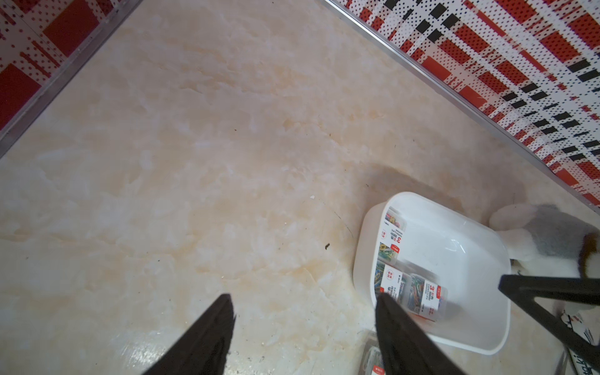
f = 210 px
Along the gripper's pointing direction, the box located at x=454, y=253 lies ahead of the fingertips by 0.224 m.
The side of the gripper that the box located at x=454, y=253 is on is the right.
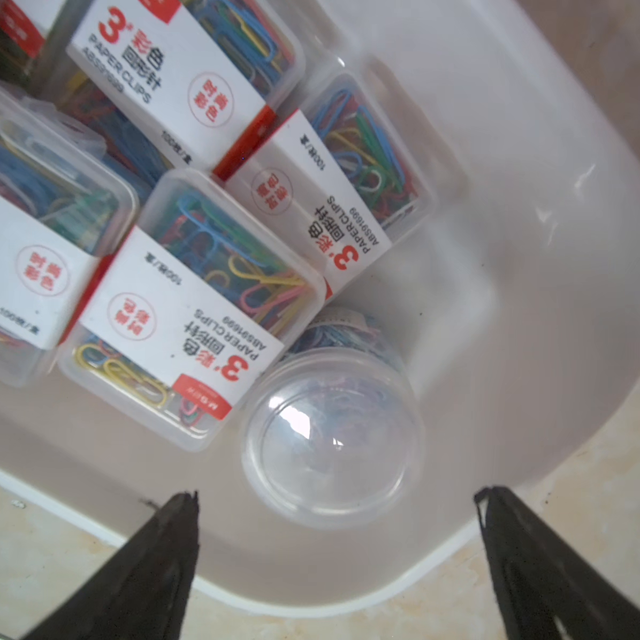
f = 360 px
Along the gripper's pointing direction, the paper clips located at x=3, y=223 lies ahead of the fingertips by 0.030 m.
The side of the gripper that the paper clips located at x=3, y=223 is on is the left.
